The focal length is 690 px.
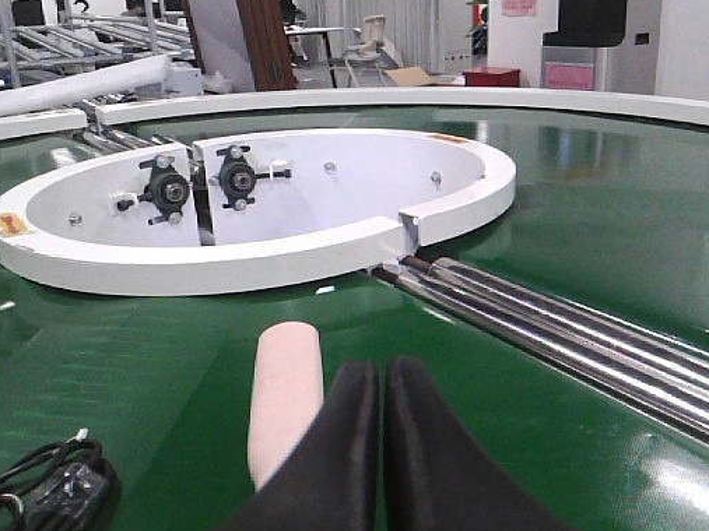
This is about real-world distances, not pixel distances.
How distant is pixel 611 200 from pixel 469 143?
0.24 m

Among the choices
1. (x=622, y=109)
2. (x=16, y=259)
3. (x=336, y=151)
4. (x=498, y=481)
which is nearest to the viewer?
(x=498, y=481)

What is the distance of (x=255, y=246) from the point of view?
635 millimetres

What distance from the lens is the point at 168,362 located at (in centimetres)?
52.3

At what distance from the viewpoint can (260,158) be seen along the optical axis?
45.10 inches

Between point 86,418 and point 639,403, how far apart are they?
35.4cm

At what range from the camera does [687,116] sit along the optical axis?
1.25m

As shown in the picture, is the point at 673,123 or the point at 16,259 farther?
the point at 673,123

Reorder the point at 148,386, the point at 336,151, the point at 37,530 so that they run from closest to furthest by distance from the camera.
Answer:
1. the point at 37,530
2. the point at 148,386
3. the point at 336,151

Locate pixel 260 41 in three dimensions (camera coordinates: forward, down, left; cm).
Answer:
(203.6, -66.6, 27.7)

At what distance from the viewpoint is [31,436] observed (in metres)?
0.45

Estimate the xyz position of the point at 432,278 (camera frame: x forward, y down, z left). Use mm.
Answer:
(644, 12, -73)

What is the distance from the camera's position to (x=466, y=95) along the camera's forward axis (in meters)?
1.61

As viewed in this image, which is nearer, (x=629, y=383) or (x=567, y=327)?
(x=629, y=383)

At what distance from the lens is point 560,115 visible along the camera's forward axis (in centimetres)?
142.9

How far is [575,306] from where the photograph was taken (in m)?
0.57

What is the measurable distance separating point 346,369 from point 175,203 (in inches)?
39.29

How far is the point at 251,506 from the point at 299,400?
288 mm

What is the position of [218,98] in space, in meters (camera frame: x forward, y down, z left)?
(1.642, -0.398, 0.322)

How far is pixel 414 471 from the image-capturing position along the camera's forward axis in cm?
8.3

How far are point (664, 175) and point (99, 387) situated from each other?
2.563ft

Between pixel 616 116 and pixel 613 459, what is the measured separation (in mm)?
1147

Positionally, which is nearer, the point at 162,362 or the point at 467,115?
the point at 162,362
